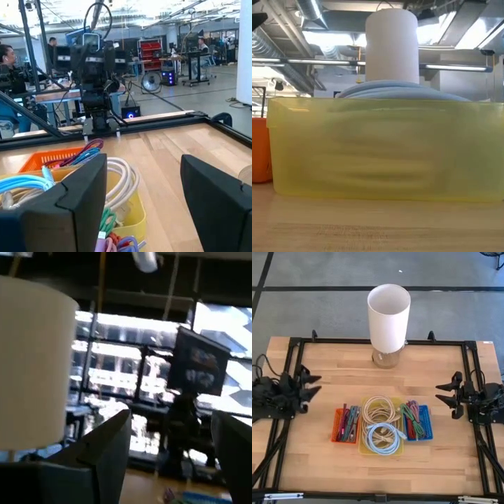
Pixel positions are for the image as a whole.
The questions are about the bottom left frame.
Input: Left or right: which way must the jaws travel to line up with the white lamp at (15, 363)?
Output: Pretty sure it's left.
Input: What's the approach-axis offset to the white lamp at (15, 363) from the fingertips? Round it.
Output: Approx. 22 cm.
